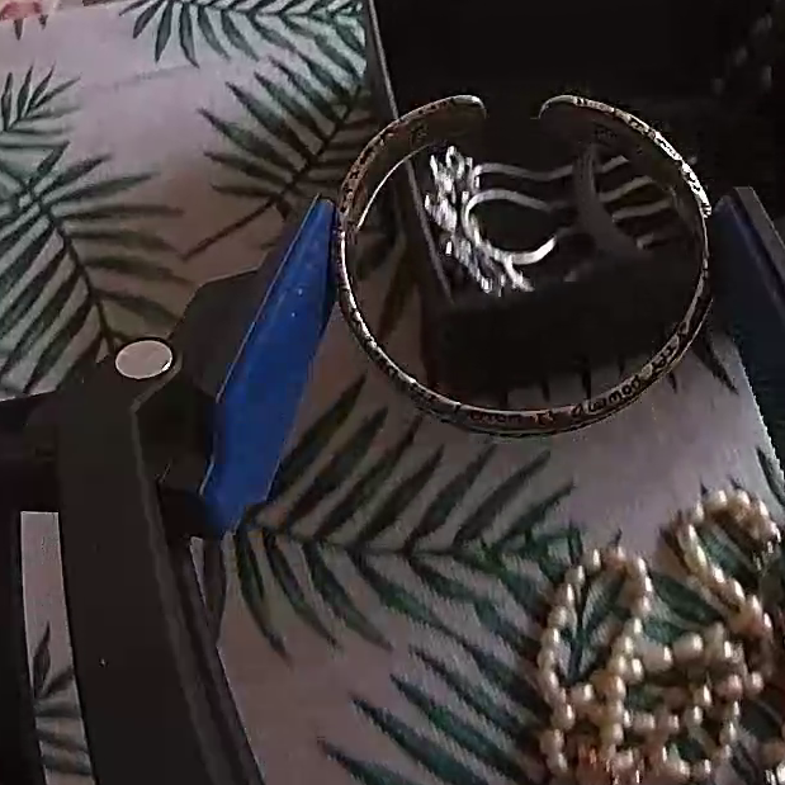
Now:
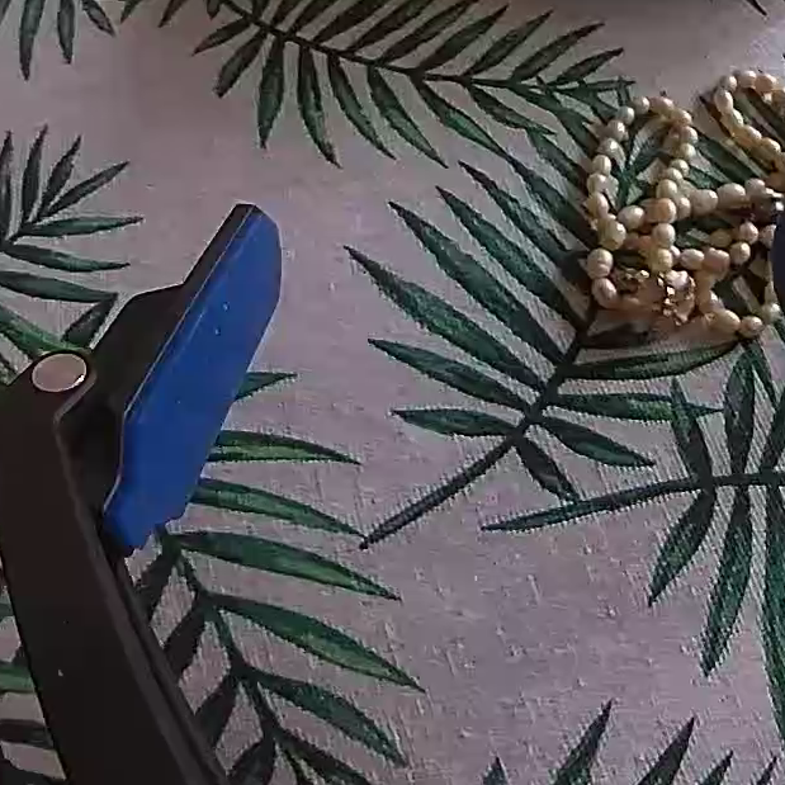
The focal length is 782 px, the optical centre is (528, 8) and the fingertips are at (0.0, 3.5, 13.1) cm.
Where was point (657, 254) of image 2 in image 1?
[608, 727]
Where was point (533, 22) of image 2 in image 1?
[473, 465]
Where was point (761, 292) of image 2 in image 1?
[717, 735]
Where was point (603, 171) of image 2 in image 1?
[553, 646]
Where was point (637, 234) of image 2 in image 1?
[588, 708]
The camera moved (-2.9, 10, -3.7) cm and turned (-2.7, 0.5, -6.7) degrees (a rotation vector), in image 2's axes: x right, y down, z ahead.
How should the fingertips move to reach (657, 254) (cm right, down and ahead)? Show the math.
Same point in image 1: (608, 727)
Lens distortion: too large to triangulate
Depth ≈ 15.9 cm
Right of the camera ≈ 2.7 cm
Down from the camera ≈ 5.2 cm
Offset = (right, down, depth) − fingertips = (2.7, 5.2, 15.9) − (0.0, 3.5, 13.1) = (2.7, 1.7, 2.8) cm
Would the fingertips close on that exact spot? no
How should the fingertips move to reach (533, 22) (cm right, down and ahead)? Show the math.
Same point in image 1: (473, 465)
Lens distortion: too large to triangulate
Depth ≈ 21.4 cm
Right of the camera = (x − centre x) × depth / focal length = (533 − 528) × 21.4 / 782 = 0.1 cm
Down from the camera = (y − centre y) × depth / focal length = (22 − 8) × 21.4 / 782 = 0.4 cm
Offset = (right, down, depth) − fingertips = (0.1, 0.4, 21.4) − (0.0, 3.5, 13.1) = (0.1, -3.1, 8.3) cm
Would the fingertips close on that exact spot? no
